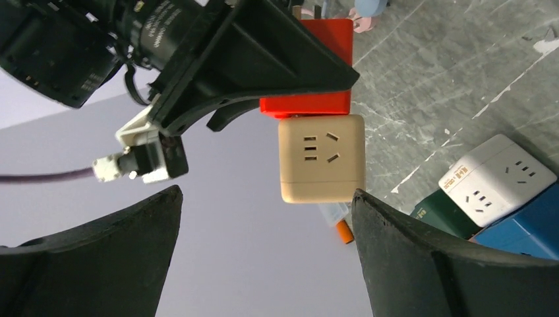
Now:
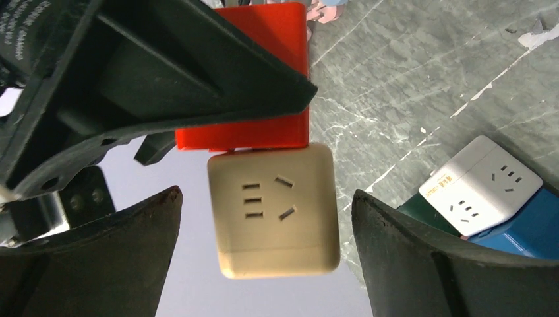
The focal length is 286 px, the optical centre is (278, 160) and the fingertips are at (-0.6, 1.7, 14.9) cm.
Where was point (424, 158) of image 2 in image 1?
[447, 158]
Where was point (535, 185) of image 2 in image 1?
[548, 180]
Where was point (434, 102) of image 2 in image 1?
[458, 105]
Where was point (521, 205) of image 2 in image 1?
[533, 196]
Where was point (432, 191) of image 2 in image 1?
[449, 183]
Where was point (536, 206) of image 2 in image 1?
[547, 198]
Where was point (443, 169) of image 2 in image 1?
[460, 161]
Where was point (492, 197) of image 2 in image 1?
[504, 188]
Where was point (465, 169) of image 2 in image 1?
[479, 161]
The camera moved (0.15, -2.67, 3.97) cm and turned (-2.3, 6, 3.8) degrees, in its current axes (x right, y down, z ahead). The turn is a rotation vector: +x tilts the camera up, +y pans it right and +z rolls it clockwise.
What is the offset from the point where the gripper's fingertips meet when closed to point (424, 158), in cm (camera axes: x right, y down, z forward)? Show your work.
Match in image 1: (447, 158)
Lens distortion: small
With the camera's turn undone = (447, 158) rotated by (2.3, -6, -3.8) degrees = (408, 137)
Shift in y = 137 - 158 = -21 px
Pixels from centre = 137 - 160 = -23 px
Depth = (focal length * move down - pixels from centre * move ahead) / shift = (286 * (-2.67) - (-23) * 3.97) / (-21) = (-763.62 - (-91.31)) / (-21) = -672.31 / (-21) = 32.0 cm
Right of the camera = (x - centre x) * depth / focal length = (424 - 278) * 32.0 / 286 = 16.3 cm
Down from the camera = (y - centre y) * depth / focal length = (158 - 160) * 32.0 / 286 = -0.2 cm
From the fingertips = (right, down, depth) - fingertips = (16.3, -0.2, 32.0) - (-0.6, 1.7, 14.9) = (16.9, -1.9, 17.1) cm
Between the fingers? no
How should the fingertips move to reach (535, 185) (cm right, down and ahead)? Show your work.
Match in image 1: (548, 180)
Lens distortion: small
With the camera's turn undone = (548, 180) rotated by (2.3, -6, -3.8) degrees = (496, 152)
Shift in x = 496 - 535 = -39 px
Pixels from centre = 496 - 278 = 218 px
Depth = (focal length * move right - pixels from centre * move ahead) / shift = (286 * 0.15 - 218 * 3.97) / (-39) = (42.9 - 865.46) / (-39) = -822.56 / (-39) = 21.1 cm
Right of the camera ~ 19.3 cm
Down from the camera ~ 1.9 cm
From the fingertips = (right, down, depth) - fingertips = (19.3, 1.9, 21.1) - (-0.6, 1.7, 14.9) = (19.9, 0.2, 6.2) cm
Between the fingers? no
